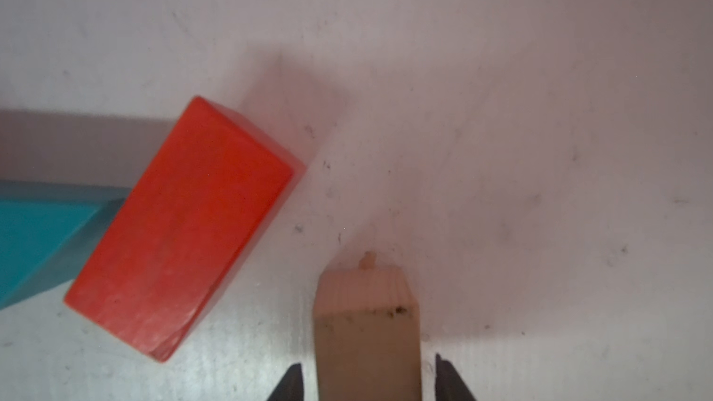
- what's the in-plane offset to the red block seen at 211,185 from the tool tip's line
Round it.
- Left: 0.04 meters; up: 0.06 meters.
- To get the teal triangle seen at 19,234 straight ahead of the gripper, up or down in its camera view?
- Up.
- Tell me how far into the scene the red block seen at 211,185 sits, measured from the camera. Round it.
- Roughly 0.08 meters.
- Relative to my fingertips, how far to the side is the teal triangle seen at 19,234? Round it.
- Left: 0.09 meters.
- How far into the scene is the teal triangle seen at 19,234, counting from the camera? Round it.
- Roughly 0.08 meters.
